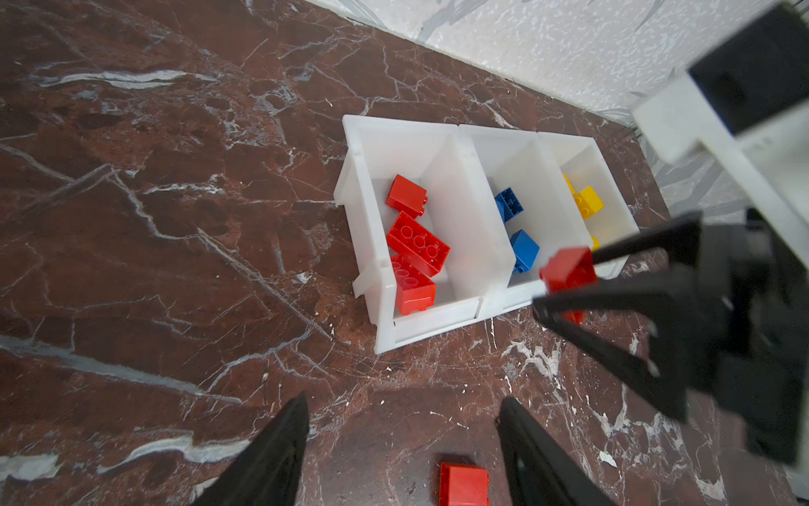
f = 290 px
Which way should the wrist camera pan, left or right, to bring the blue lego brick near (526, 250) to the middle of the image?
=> right
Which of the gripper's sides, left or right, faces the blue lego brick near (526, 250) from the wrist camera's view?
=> right
